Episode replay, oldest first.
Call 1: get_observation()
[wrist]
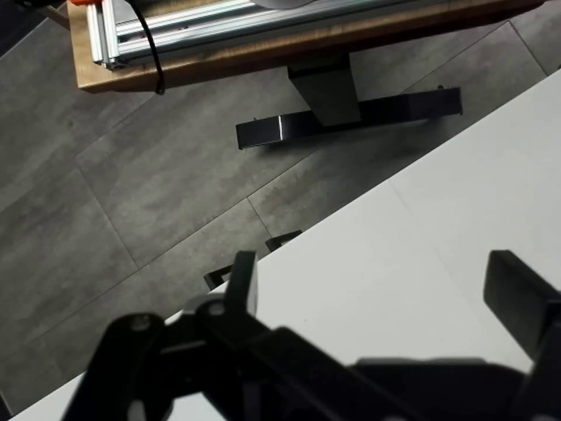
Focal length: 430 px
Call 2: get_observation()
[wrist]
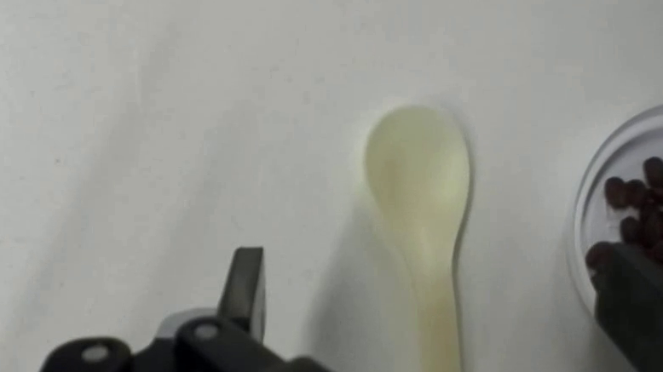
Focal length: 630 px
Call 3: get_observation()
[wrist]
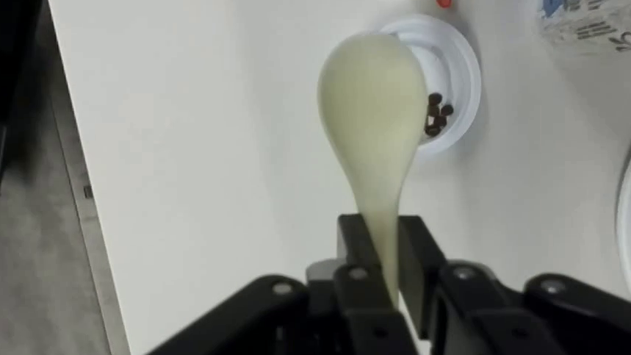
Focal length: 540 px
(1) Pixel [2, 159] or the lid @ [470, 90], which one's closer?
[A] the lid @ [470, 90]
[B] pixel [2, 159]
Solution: A
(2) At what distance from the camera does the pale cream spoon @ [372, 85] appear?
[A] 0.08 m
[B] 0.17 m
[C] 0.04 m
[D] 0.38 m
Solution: B
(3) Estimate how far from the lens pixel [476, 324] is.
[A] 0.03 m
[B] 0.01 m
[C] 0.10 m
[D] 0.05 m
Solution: C
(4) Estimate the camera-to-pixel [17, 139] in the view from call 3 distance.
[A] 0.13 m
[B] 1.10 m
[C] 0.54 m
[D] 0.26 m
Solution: B
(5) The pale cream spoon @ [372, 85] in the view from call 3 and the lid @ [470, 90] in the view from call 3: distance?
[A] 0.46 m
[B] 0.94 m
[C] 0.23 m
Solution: C
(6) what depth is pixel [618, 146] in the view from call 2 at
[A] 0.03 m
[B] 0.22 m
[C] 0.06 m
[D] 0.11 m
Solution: B
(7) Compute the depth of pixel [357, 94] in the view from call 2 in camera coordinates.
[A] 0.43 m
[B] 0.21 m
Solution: B
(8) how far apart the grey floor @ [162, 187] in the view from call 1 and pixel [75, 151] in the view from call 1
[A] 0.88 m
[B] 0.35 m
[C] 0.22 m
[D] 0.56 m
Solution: B
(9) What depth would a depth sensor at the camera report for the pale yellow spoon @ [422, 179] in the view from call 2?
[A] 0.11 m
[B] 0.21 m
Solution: B
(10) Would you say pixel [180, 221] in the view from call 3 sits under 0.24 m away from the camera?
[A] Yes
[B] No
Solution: B
